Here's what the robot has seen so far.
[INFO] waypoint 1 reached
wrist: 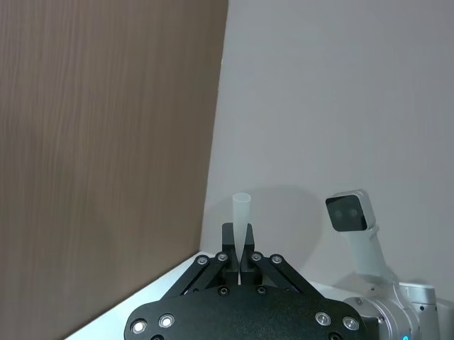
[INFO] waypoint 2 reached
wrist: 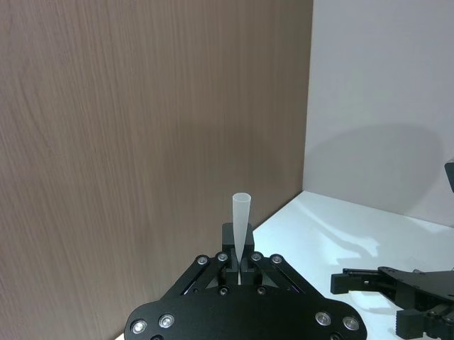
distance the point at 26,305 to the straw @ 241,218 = 302mm.
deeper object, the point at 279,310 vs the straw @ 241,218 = The straw @ 241,218.
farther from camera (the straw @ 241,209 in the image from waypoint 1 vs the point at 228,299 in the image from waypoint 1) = The straw @ 241,209 in the image from waypoint 1.
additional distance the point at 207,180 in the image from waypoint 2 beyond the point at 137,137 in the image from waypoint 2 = 135mm.
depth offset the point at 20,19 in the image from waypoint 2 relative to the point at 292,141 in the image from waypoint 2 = -497mm.
